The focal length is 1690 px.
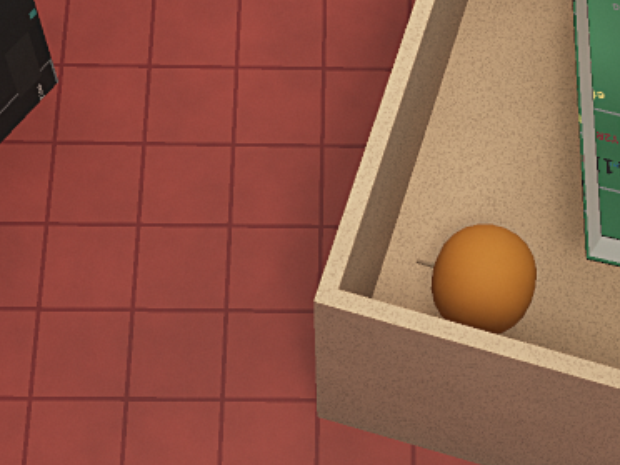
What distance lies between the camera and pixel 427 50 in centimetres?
87.6

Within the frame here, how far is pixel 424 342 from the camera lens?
780 mm

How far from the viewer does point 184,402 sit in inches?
36.84

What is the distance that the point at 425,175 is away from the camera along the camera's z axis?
0.99m

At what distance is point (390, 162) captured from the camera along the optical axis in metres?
0.85

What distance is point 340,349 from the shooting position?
2.698 feet

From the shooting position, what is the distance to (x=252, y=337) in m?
0.95

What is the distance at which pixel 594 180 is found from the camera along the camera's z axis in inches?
34.32

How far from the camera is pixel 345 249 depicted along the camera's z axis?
0.79 metres
